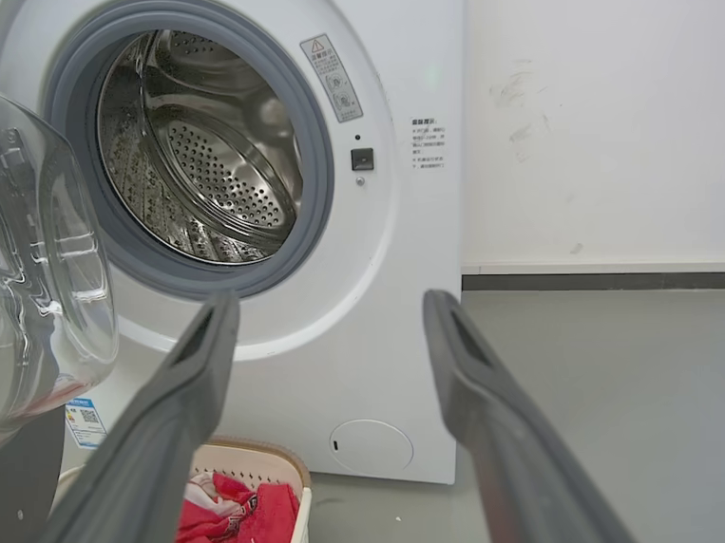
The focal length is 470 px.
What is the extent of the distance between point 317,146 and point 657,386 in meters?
0.747

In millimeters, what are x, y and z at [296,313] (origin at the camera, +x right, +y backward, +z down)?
(-82, -571, 51)

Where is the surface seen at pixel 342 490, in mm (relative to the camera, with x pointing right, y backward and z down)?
(-31, -693, 326)

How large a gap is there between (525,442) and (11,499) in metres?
0.378

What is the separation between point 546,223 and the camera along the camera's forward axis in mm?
1082

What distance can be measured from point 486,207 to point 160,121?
0.713m

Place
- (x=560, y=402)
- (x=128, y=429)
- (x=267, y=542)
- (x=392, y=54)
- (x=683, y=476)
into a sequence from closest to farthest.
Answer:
1. (x=128, y=429)
2. (x=392, y=54)
3. (x=267, y=542)
4. (x=683, y=476)
5. (x=560, y=402)

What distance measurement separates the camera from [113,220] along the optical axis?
59.0 cm

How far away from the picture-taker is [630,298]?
1.100 m

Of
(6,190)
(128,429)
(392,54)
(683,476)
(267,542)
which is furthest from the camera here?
(683,476)

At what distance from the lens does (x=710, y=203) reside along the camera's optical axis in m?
1.029

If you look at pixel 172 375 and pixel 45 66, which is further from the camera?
pixel 45 66

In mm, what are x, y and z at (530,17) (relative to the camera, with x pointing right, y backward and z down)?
(317, -912, -484)

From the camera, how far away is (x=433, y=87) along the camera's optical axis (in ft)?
1.380

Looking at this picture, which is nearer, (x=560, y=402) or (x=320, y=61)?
(x=320, y=61)

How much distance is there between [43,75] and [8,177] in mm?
229

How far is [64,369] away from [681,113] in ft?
3.675

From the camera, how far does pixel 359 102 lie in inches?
17.78

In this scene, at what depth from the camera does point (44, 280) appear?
0.328 metres

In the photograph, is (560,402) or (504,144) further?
(504,144)

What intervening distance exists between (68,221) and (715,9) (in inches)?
43.32

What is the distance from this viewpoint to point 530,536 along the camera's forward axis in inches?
2.46

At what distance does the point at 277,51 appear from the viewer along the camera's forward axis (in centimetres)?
44.1
